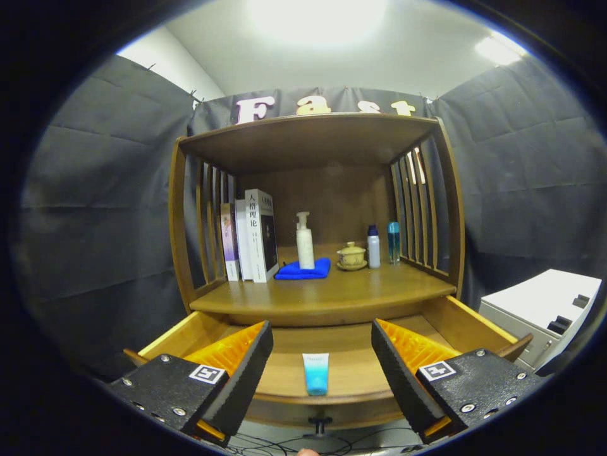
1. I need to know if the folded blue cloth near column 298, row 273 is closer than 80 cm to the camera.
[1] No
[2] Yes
[2]
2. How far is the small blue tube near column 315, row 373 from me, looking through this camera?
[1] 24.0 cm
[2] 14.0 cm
[1]
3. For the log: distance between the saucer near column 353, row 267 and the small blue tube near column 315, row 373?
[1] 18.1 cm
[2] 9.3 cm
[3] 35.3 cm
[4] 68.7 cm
[3]
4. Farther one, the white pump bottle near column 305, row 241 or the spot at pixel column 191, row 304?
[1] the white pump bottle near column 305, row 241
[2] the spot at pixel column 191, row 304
[1]
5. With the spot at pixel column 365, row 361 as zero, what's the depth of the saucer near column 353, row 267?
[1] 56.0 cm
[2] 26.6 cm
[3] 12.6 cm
[2]
